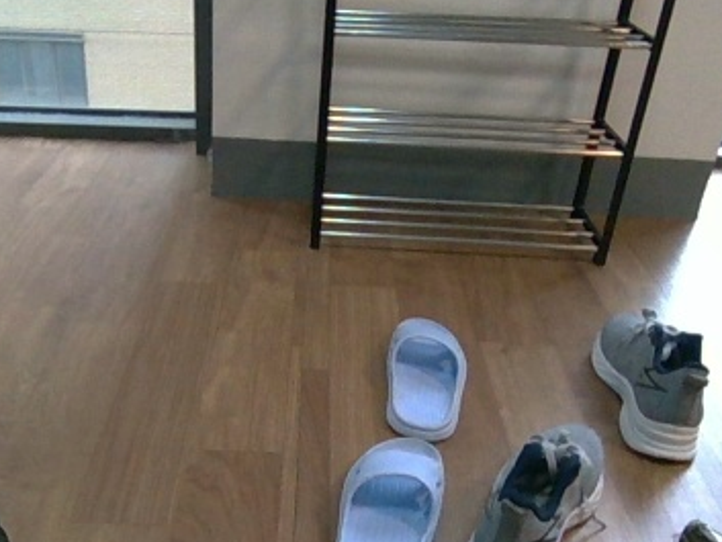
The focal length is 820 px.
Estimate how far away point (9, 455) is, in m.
0.923
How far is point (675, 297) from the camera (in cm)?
128.3
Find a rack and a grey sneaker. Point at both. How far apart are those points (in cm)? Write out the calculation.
Rack: pixel (346, 217), depth ≈ 152.1 cm
Grey sneaker: pixel (545, 493), depth ≈ 76.0 cm
Difference in the image plane ≈ 41.2 cm
Depth difference = 152.1 - 76.0 = 76.1 cm
Distance = √(difference in the image plane² + depth difference²) = √(41.2² + 76.1²) = 86.5 cm
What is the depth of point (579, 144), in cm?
148.2
